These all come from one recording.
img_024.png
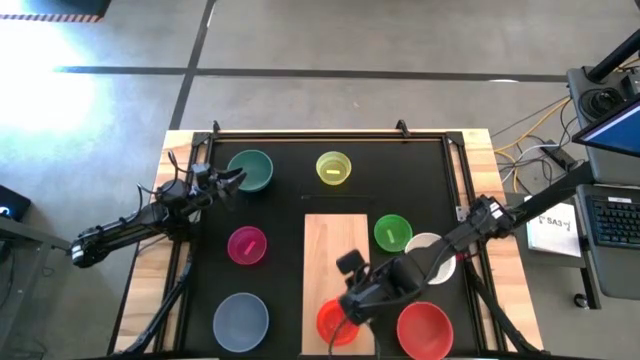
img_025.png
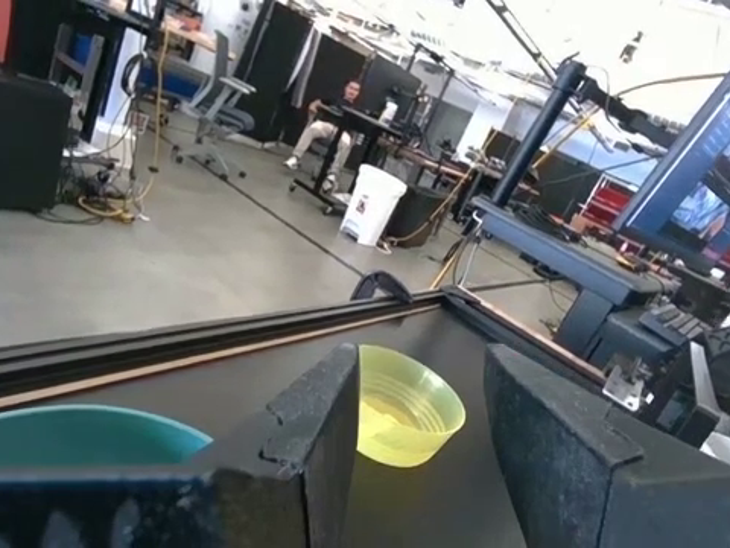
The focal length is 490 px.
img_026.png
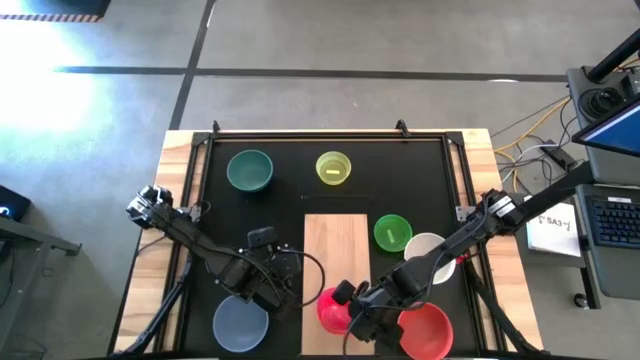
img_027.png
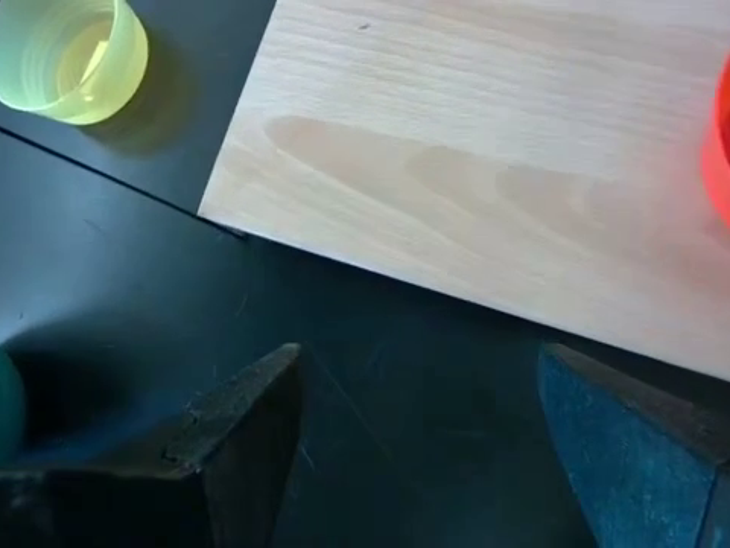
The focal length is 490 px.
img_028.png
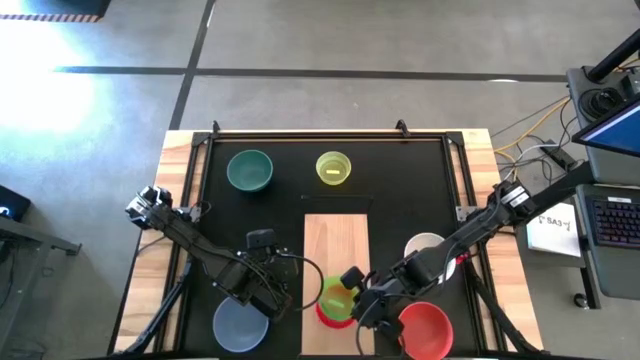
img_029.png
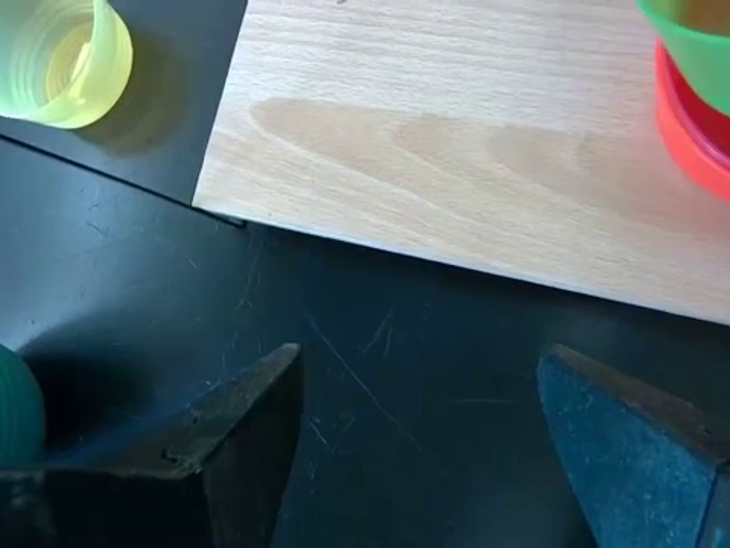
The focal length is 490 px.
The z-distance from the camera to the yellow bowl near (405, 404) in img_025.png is 46.0 centimetres.
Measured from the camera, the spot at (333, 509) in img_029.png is 29.2 centimetres away.
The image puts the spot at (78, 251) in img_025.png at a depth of 230.7 centimetres.
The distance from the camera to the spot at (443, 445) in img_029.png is 27.4 centimetres.
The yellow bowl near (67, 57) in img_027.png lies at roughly 40.6 centimetres from the camera.
